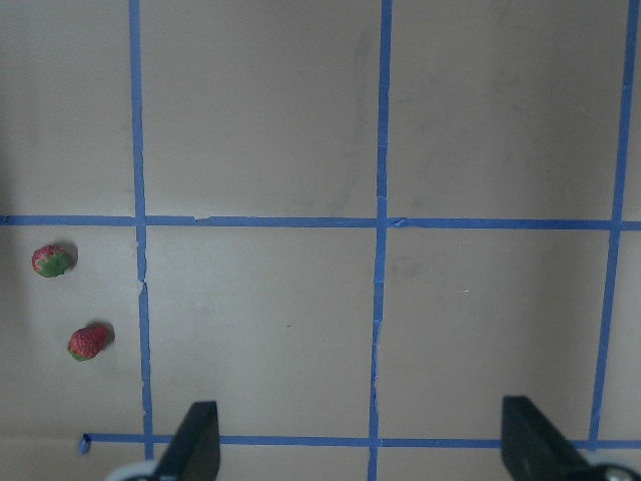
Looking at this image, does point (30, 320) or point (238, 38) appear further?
point (30, 320)

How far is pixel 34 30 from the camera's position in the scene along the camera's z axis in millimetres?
452

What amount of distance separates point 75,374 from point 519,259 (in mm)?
480

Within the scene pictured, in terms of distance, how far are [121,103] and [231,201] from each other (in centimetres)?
14.5

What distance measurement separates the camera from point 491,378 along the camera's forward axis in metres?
0.490

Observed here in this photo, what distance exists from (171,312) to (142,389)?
0.092m

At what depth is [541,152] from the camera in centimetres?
46.1

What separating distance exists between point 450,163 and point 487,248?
0.094m

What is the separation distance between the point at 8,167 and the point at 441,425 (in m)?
0.522

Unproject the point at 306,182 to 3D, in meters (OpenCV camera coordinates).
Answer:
(-0.015, -0.060, 0.467)

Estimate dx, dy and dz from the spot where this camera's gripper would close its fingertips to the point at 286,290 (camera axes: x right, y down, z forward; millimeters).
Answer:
(-48, -9, 320)

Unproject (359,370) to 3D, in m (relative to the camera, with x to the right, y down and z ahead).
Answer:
(0.039, 0.135, 0.490)

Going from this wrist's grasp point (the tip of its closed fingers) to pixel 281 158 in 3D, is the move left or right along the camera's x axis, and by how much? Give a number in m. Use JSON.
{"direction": "left", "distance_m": 0.052}

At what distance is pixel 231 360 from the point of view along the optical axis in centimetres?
49.0

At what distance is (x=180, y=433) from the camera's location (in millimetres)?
125

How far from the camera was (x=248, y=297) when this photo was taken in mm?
482

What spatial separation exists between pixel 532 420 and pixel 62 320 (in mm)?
489

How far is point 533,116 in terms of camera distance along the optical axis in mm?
457

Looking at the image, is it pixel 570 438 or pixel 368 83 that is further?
pixel 570 438

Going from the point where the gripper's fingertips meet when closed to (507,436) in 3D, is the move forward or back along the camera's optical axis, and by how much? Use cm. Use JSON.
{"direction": "back", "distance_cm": 1.9}

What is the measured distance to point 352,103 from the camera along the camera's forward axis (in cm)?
45.7

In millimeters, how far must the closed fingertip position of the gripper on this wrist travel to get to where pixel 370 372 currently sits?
341

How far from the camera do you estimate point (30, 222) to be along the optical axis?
0.475 m

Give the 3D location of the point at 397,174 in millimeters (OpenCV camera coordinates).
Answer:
(75, -68, 465)
